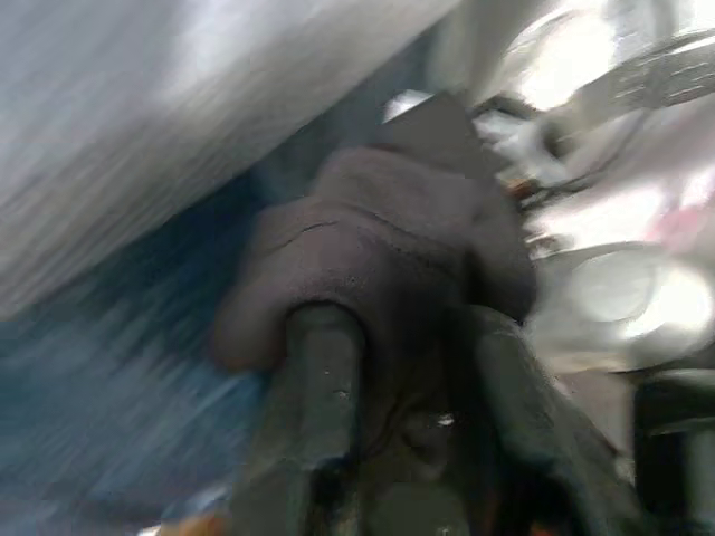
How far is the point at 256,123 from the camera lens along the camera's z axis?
0.18 meters

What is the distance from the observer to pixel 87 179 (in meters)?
0.13

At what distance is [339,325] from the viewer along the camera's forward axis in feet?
0.25

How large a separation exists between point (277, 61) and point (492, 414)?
0.476 ft

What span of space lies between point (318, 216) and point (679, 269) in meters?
0.31

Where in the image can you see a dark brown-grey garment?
[380, 222]

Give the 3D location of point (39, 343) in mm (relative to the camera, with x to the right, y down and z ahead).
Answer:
(-130, 31, 183)

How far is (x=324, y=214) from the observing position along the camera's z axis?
9.8 cm

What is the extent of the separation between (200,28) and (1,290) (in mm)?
104

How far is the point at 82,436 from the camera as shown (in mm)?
258

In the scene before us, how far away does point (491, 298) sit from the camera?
0.356ft

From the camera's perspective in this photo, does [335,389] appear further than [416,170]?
No

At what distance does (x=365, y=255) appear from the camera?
8.9 centimetres

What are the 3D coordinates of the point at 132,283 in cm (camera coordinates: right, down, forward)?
(-10.2, 0.7, 20.3)

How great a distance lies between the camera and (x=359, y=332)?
7.7cm

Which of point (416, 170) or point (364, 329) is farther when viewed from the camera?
point (416, 170)

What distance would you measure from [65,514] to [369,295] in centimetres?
33.9

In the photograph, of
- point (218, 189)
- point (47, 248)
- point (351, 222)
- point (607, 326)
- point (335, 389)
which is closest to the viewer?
point (335, 389)
